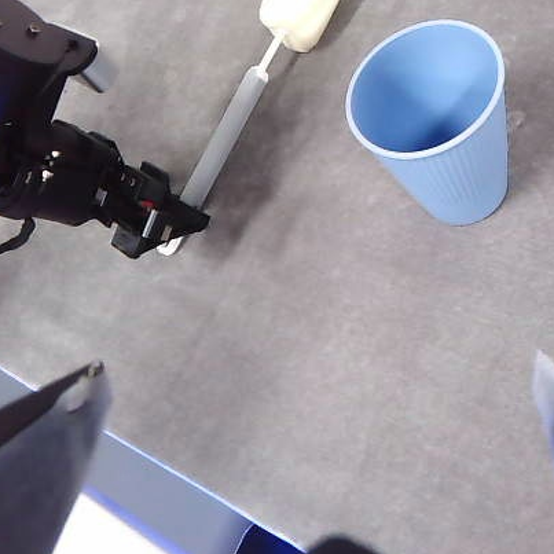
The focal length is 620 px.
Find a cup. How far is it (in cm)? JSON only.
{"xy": [435, 124], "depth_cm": 39.3}
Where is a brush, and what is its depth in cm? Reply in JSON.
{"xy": [228, 138], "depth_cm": 49.0}
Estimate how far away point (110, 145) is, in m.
0.40
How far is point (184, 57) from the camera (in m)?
0.56
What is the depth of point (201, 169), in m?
0.48
